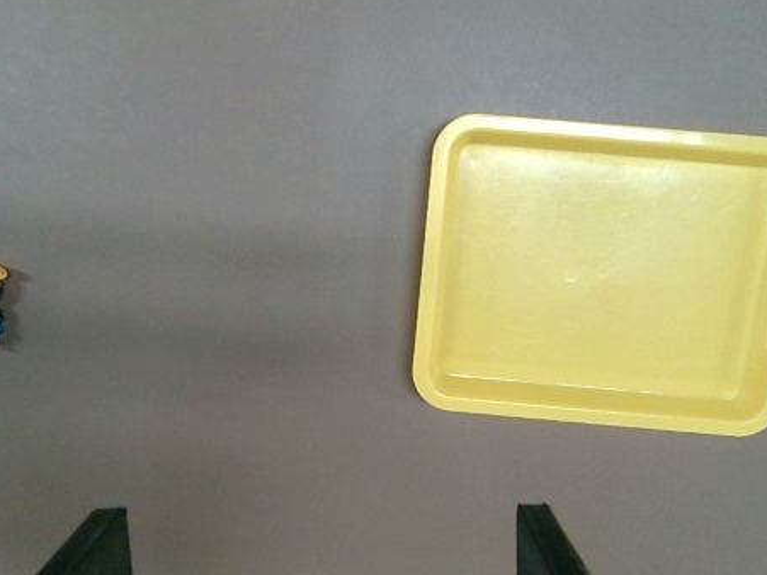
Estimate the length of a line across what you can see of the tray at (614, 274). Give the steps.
Physical span: about 26.0 cm
Edges: (606, 422), (633, 128)
Apparent span = sqrt((633 - 606)^2 + (422 - 128)^2) = 295 px
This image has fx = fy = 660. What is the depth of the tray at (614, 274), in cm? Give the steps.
Distance from the camera = focal length * physical span / apparent span = 660 * 26.0 / 295 = 58.2 cm
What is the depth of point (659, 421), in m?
0.59
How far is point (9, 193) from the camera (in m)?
0.61
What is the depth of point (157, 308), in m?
0.62
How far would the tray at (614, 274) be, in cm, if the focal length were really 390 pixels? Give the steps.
Distance from the camera = focal length * physical span / apparent span = 390 * 26.0 / 295 = 34.4 cm
